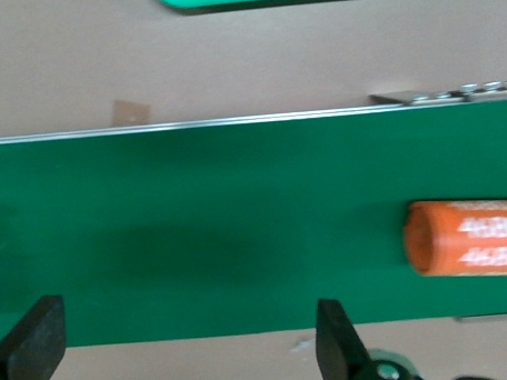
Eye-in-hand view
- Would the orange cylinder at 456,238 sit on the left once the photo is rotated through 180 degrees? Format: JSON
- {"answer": "yes"}
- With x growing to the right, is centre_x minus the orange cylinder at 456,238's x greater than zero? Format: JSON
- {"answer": "no"}
